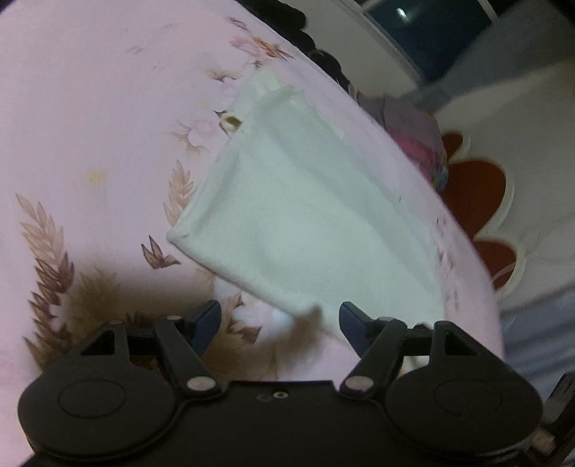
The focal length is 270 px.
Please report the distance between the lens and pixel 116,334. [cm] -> ~7.8cm
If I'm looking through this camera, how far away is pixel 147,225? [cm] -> ~12.1cm
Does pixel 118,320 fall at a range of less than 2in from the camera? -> nope
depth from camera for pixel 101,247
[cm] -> ~10.1cm
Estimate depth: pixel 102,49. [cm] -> ~12.8cm
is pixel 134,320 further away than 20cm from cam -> nope
